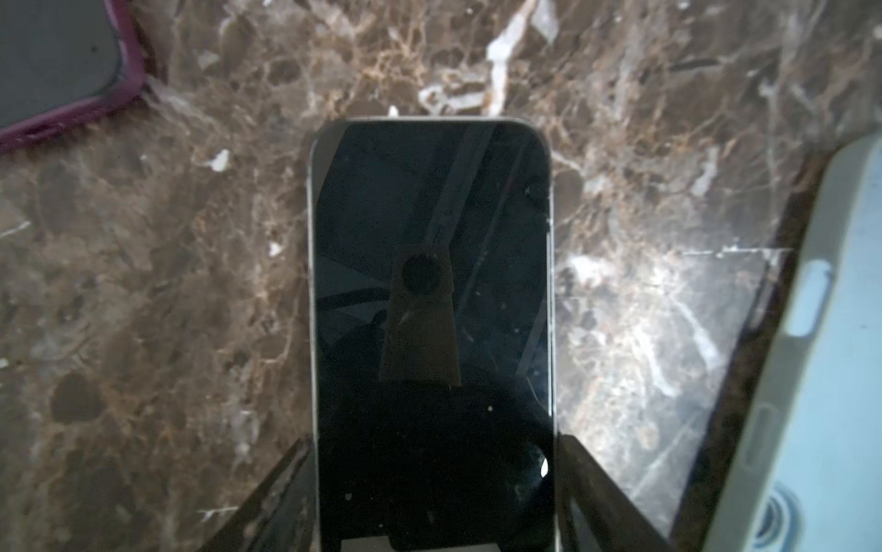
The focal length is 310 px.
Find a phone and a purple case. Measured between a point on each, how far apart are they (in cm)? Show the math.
Phone: at (433, 294), depth ≈ 8.9 cm
Purple case: at (84, 110), depth ≈ 9.3 cm
Gap in the image plane ≈ 11.7 cm
Depth gap = 9.3 - 8.9 = 0.4 cm
Straight-line distance = √(gap in the image plane² + depth gap²) = √(11.7² + 0.4²) = 11.7 cm
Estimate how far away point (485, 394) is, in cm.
9.0
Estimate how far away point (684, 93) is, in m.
0.097
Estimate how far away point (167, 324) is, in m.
0.098
